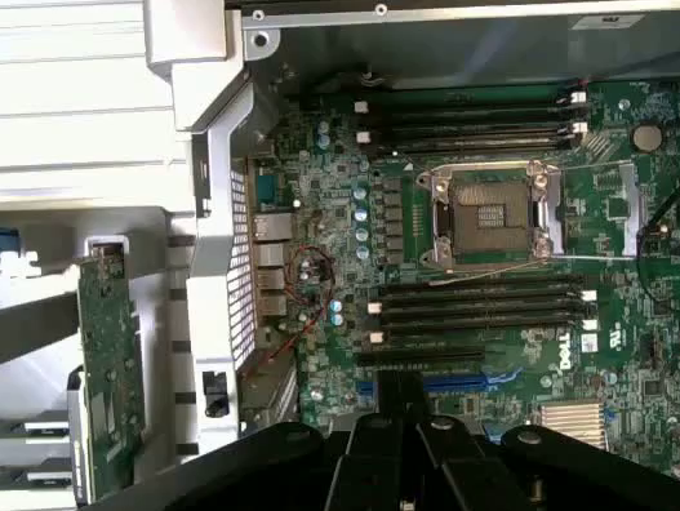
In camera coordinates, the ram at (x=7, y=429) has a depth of 37.5 centimeters.
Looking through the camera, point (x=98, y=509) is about 8.0 centimeters away.
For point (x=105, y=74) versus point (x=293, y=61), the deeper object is point (x=105, y=74).
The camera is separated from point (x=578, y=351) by 36.0 centimeters.
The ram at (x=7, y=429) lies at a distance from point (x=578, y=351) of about 41.6 centimeters.
